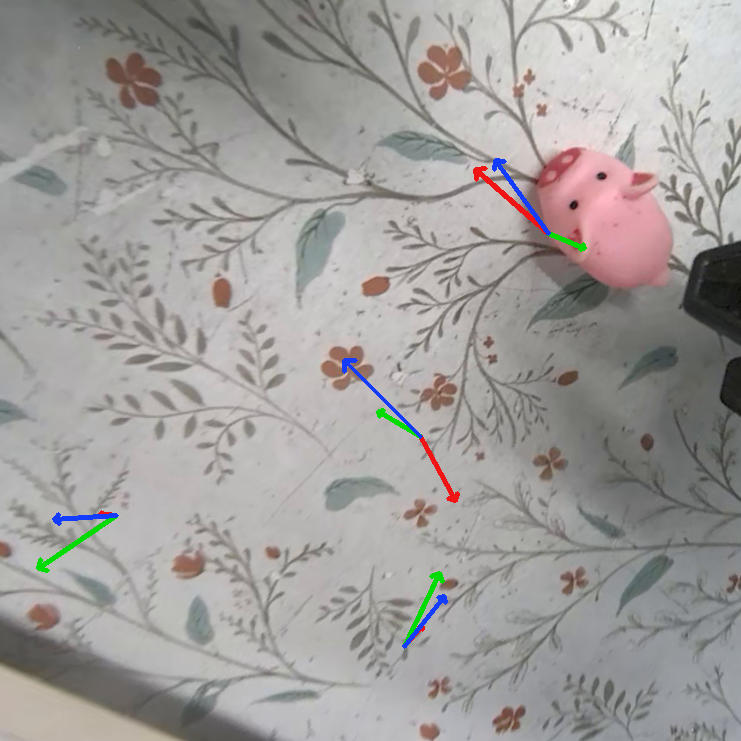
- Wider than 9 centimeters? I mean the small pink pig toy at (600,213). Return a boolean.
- false
